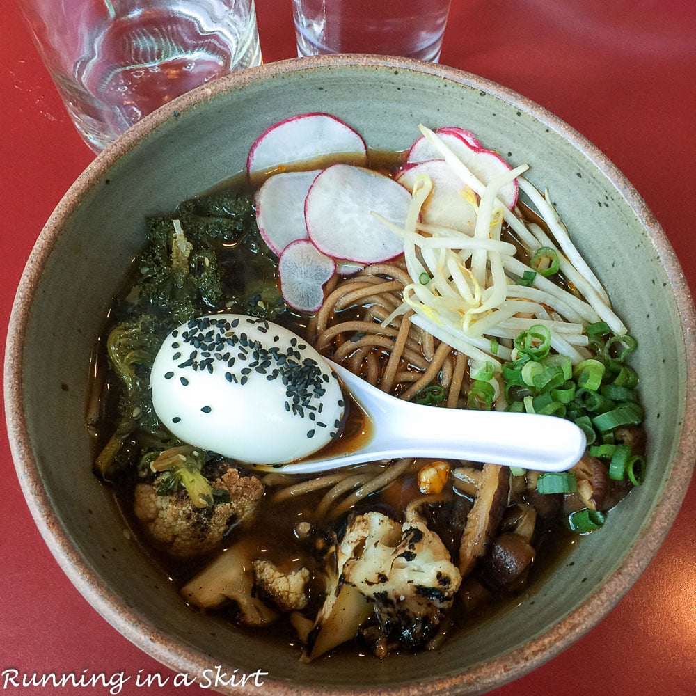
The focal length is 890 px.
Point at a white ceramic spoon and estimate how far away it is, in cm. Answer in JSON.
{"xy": [448, 436], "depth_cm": 26.2}
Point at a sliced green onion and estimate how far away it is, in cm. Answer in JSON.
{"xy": [619, 417], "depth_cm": 25.0}
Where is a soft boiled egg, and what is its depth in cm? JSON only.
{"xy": [245, 389], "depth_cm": 25.3}
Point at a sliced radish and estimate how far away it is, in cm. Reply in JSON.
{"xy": [306, 145], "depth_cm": 29.1}
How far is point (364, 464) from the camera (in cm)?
27.2
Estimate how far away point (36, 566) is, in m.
0.268
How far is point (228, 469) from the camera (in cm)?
25.9
